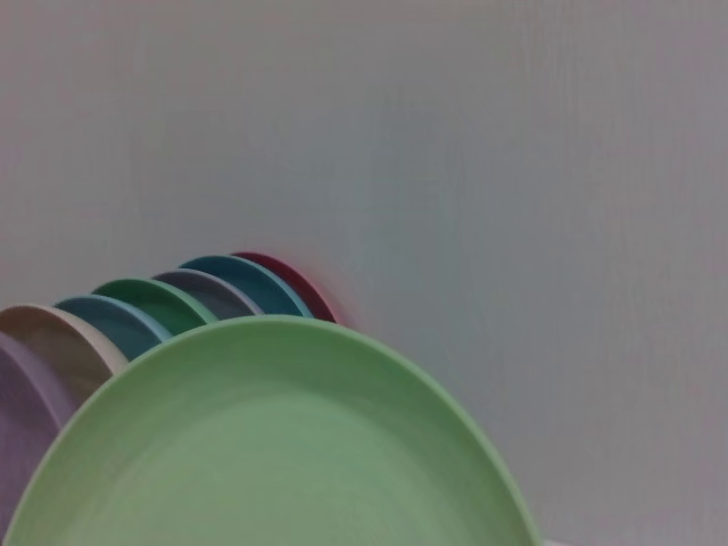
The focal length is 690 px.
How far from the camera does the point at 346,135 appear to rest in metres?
0.477

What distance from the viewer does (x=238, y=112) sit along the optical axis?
0.517m

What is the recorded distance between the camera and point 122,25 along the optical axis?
21.88 inches

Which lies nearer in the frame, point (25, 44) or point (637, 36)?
point (637, 36)

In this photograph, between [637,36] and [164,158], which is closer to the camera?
[637,36]

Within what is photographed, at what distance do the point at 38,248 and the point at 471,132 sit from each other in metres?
0.431

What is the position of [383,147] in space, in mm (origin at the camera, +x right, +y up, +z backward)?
(8, 86, -464)

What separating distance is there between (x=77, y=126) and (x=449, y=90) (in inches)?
13.47

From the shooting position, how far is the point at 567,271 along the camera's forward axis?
419mm

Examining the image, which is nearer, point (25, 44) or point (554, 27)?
point (554, 27)

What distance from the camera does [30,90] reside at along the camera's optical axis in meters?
0.613

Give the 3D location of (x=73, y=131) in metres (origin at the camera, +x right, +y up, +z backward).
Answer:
(-0.258, 0.124, -0.601)

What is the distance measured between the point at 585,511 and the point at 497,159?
226mm

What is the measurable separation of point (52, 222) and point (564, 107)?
46.2 centimetres

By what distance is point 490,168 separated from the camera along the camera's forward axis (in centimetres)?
43.2

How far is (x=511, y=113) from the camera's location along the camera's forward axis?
1.378 ft

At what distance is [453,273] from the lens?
17.99 inches

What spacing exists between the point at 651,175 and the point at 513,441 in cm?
18.9

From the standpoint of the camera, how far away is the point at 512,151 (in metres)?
0.424

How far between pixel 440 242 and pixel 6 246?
1.451 feet

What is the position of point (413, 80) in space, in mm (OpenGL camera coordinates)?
(27, 126, -446)
